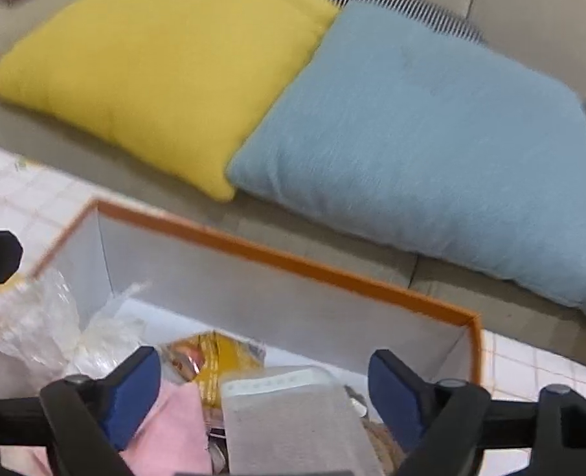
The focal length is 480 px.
From the camera, how far is the orange-rimmed box at column 287, row 270 (cm)? -> about 33.7 centimetres
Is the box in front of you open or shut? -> Open at the top
Depth order question: does the surface at column 304, row 402 come after the yellow packet at column 219, row 357 going away from the camera? Yes or no? -> no
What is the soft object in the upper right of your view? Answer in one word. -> Cushion
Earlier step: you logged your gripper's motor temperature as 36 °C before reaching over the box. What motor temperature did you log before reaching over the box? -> 36 °C
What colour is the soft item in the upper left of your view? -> The soft item in the upper left is yellow.
